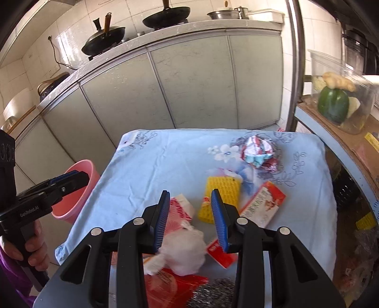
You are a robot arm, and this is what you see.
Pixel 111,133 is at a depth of 76.7 cm.
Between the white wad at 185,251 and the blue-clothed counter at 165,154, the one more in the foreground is the white wad.
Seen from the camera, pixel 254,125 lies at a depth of 95.4 cm.
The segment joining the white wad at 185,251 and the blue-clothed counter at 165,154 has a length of 23.1 cm.
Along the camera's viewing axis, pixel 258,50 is 58.3 cm out.
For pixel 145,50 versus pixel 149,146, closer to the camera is pixel 149,146.
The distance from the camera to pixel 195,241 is 15.0 cm.
